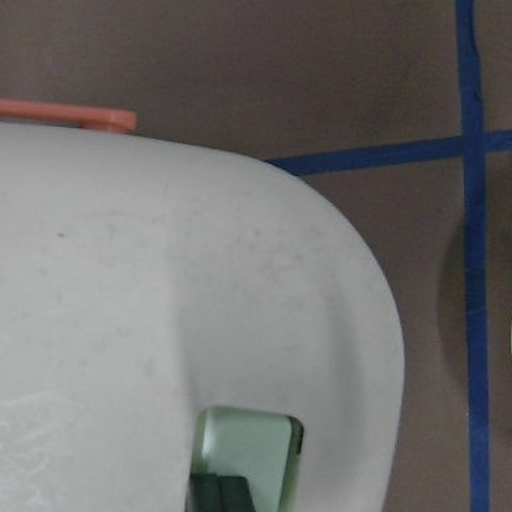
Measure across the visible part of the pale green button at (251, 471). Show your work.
Actual size ≈ 2.6 cm
Endpoints: (191, 461), (293, 479)
Size in pixels = sqrt((293 - 191)^2 + (479 - 461)^2) = 104 px
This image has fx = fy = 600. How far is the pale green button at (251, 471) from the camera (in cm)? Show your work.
Depth = focal length * actual size / size in pixels = 600 * 2.6 / 104 = 15.0 cm
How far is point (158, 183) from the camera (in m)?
0.150
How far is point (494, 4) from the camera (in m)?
0.286
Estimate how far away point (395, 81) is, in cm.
29.9
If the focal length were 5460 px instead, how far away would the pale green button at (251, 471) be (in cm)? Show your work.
Depth = focal length * actual size / size in pixels = 5460 * 2.6 / 104 = 136.5 cm
